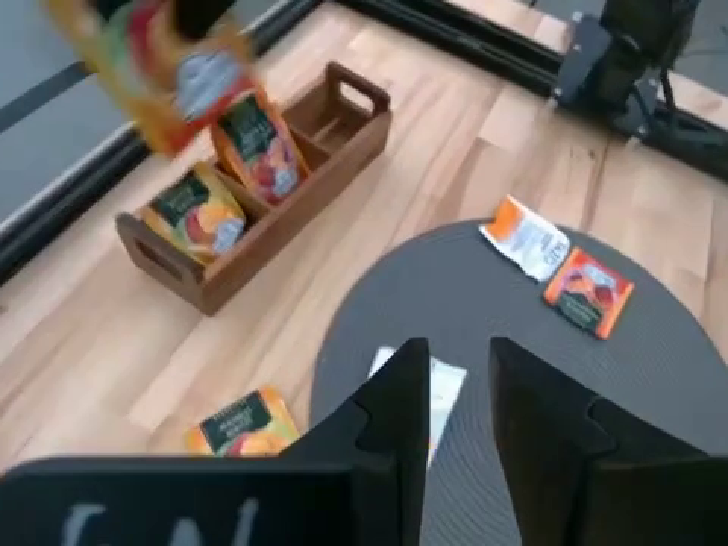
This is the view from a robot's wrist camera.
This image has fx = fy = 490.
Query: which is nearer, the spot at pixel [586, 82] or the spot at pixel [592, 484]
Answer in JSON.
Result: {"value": "spot at pixel [592, 484]"}
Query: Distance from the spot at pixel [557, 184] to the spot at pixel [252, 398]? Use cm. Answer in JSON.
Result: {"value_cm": 37.2}
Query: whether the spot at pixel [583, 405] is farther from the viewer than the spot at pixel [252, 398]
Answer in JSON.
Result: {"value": false}
